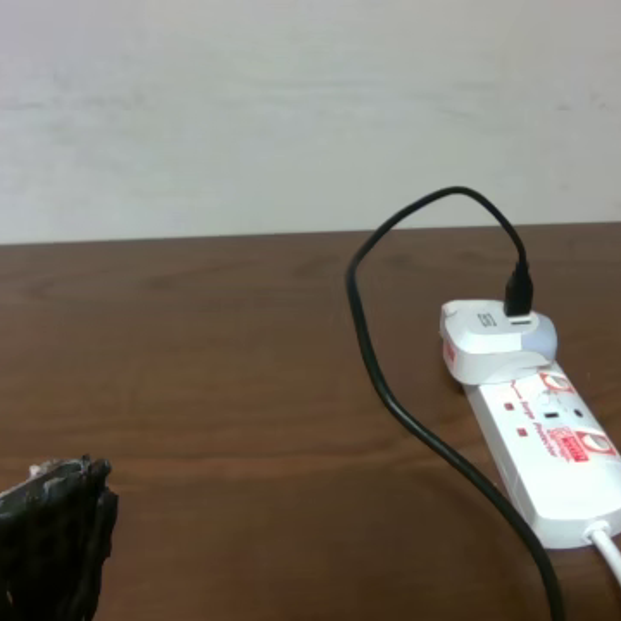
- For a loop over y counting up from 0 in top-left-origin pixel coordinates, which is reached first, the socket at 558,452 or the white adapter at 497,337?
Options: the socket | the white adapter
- the white adapter
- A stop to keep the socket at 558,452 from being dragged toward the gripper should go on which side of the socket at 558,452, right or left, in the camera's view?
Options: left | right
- left
